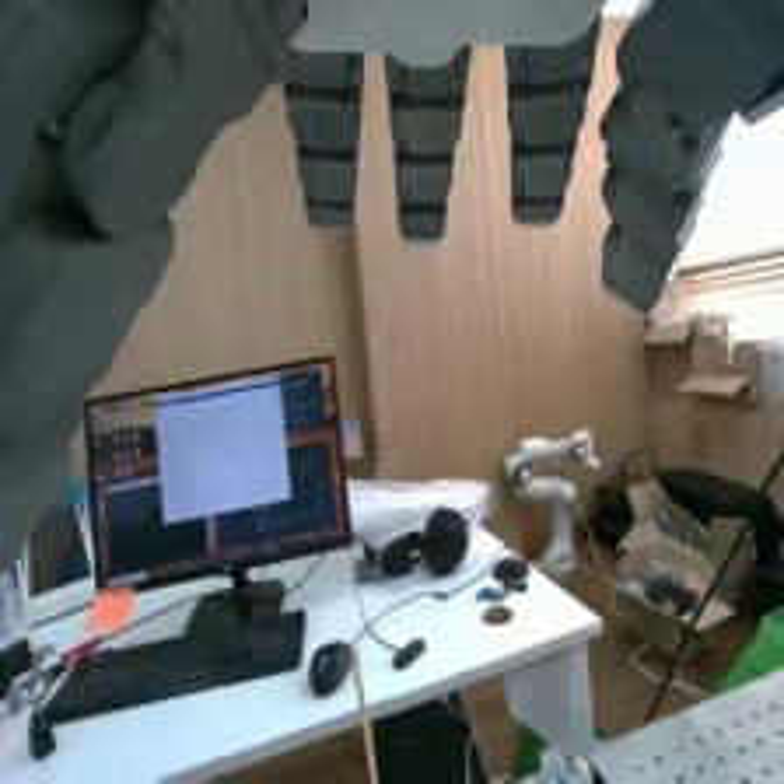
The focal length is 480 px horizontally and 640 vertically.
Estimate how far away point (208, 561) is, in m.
1.020
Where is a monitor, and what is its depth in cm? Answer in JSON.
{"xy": [218, 474], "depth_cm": 103.7}
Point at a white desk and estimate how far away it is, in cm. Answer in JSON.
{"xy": [470, 638], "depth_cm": 83.9}
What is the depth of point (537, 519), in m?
2.962
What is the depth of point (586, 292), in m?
3.043
